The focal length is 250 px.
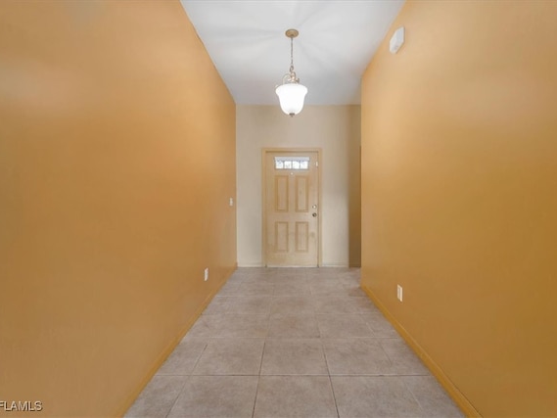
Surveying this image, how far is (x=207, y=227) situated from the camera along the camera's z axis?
2809 mm

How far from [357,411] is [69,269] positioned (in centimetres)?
155

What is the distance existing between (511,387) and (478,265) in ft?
1.67

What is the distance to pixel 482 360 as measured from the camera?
3.96 ft

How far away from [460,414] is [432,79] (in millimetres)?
1970

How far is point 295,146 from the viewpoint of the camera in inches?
171

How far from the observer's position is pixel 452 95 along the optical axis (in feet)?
4.65

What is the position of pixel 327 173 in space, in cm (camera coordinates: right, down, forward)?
(85, -61, 434)

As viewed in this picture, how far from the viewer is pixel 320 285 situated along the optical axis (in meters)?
3.45

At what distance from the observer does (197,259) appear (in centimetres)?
249

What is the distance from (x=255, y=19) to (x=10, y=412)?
2.79m

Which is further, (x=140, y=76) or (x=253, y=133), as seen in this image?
(x=253, y=133)

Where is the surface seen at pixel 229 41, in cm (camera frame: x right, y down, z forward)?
(-49, -169, 258)

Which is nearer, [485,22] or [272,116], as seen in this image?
[485,22]

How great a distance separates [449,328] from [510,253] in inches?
26.1

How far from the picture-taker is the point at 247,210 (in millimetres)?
4426

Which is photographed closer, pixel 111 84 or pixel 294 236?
pixel 111 84

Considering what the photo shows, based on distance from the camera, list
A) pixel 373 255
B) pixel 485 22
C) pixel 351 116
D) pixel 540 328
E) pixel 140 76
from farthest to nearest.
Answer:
1. pixel 351 116
2. pixel 373 255
3. pixel 140 76
4. pixel 485 22
5. pixel 540 328

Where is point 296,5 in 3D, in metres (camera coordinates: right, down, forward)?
(0.15, -1.67, 2.07)

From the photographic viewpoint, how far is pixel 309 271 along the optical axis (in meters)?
4.14

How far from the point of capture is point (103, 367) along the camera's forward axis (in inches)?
47.7

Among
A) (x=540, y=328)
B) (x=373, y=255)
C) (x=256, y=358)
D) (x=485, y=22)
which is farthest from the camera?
(x=373, y=255)

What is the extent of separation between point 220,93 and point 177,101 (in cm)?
154
